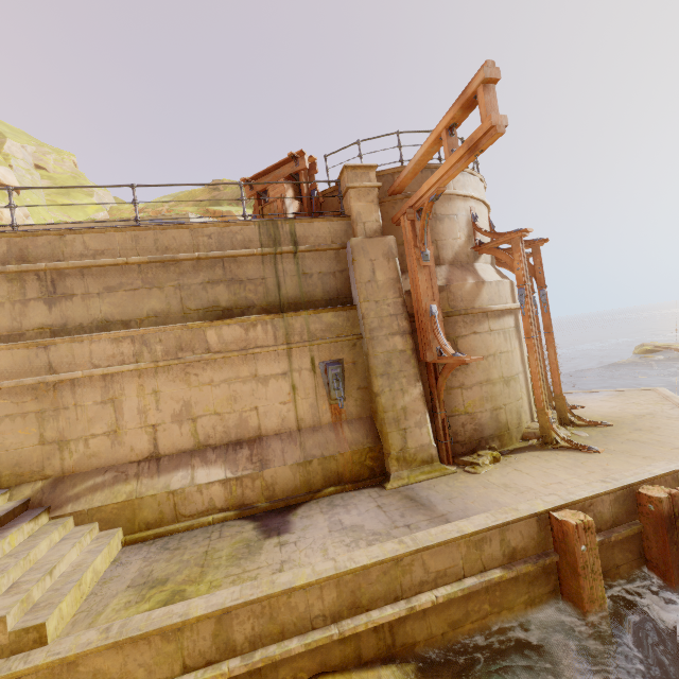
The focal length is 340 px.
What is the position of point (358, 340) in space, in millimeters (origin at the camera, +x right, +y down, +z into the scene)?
(418, 12, 7648)

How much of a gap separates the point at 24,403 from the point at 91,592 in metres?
3.53

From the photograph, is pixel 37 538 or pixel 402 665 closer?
pixel 402 665

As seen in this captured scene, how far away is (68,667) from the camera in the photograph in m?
3.74

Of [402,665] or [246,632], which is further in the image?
[402,665]

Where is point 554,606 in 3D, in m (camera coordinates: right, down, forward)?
(3.30, 4.10, 5.21)

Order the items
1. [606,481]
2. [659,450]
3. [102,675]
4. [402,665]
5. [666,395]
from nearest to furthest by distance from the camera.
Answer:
[102,675] < [402,665] < [606,481] < [659,450] < [666,395]

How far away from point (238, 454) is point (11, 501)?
380cm

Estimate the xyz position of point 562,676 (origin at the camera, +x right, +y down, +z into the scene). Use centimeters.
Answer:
(334, 504, 508)

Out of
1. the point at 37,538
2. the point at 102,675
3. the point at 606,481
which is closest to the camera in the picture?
the point at 102,675

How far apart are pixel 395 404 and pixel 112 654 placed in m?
5.47

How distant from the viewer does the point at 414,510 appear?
5.74 meters

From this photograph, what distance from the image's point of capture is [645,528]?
217 inches

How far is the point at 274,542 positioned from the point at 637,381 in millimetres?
28595

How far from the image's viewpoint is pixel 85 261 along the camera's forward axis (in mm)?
6531

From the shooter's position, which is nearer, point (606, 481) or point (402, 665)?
point (402, 665)

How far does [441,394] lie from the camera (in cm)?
737

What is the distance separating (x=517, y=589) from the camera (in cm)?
508

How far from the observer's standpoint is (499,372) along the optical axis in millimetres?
8141

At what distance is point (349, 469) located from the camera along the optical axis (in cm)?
702

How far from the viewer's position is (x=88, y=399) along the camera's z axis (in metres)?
6.36

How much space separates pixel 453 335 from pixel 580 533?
166 inches

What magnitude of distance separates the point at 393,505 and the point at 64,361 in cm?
658
